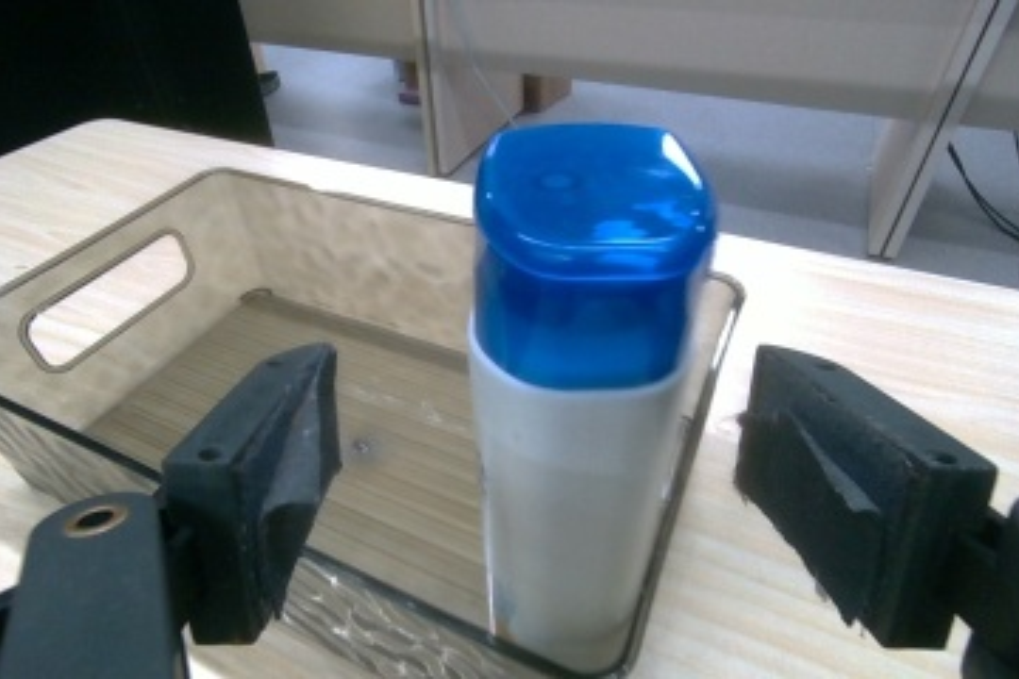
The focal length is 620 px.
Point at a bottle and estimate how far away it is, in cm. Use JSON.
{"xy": [595, 199], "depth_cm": 7.8}
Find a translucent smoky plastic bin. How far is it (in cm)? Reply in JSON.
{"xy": [261, 264], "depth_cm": 34.0}
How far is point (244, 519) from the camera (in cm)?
6.7
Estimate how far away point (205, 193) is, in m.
0.303
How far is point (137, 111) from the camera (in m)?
1.224
